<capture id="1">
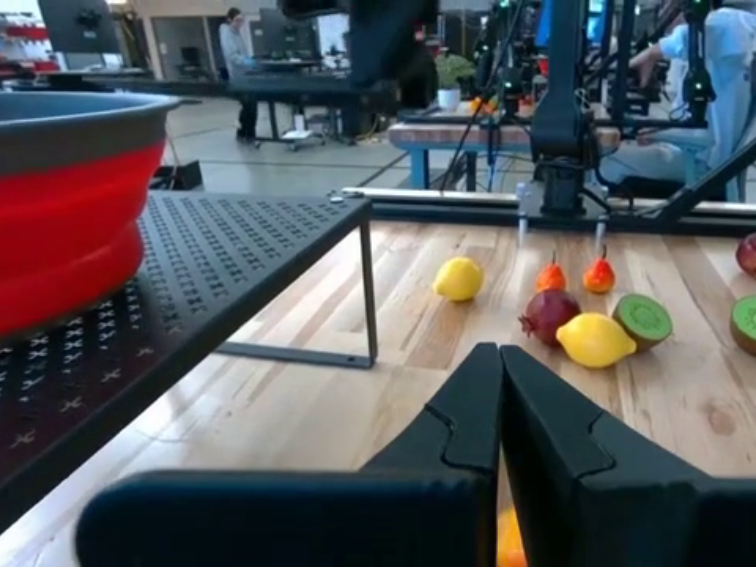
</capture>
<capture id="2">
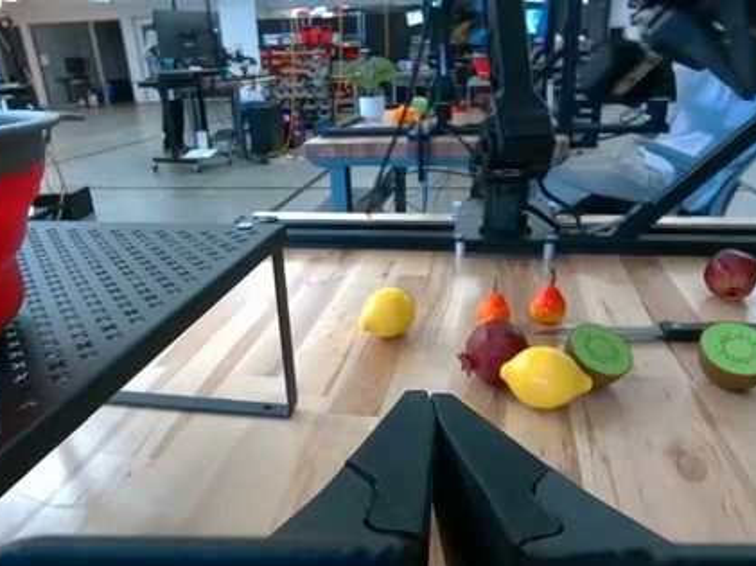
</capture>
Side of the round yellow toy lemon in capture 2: right.
